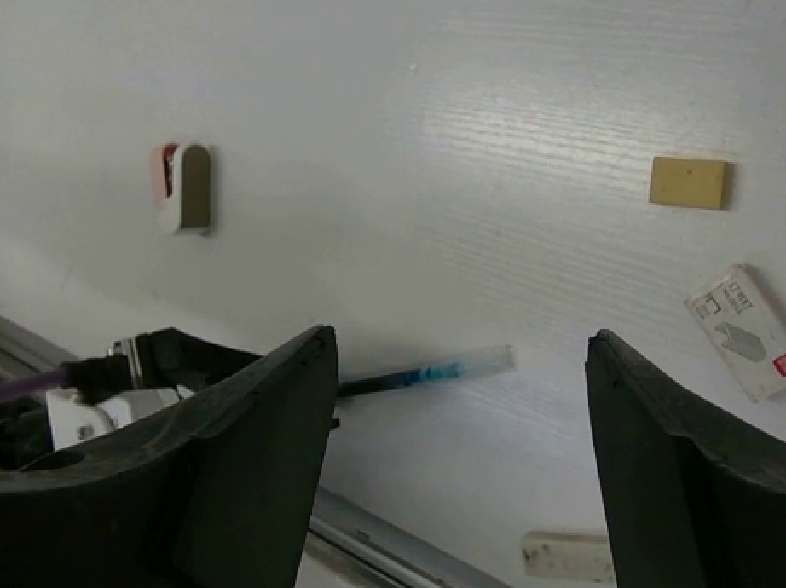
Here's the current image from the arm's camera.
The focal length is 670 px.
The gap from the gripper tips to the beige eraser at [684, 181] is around 190 millimetres.
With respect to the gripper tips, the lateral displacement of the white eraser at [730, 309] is 114 millimetres right.
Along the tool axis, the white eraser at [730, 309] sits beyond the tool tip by 92 millimetres.
